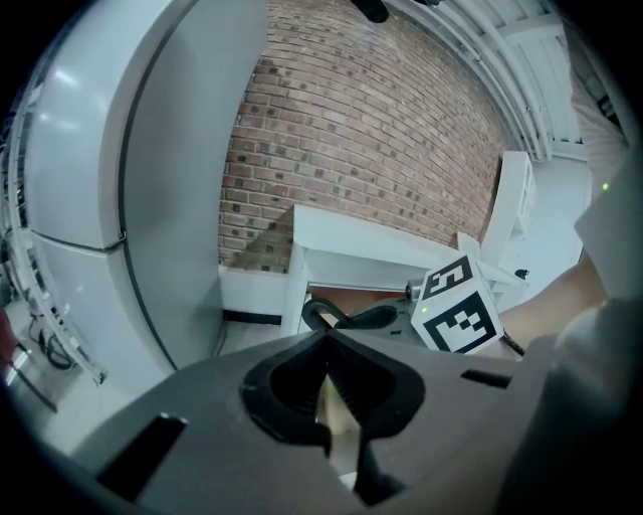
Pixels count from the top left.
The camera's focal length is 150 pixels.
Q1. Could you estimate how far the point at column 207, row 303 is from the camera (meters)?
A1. 0.571 m

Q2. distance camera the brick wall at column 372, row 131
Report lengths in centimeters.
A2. 64.0 cm

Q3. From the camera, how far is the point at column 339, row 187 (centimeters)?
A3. 73.4 cm

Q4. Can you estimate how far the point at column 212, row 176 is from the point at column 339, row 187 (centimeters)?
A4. 56.8 cm

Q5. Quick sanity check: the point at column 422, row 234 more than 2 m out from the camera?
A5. Nope

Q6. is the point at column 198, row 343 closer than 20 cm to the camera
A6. Nope

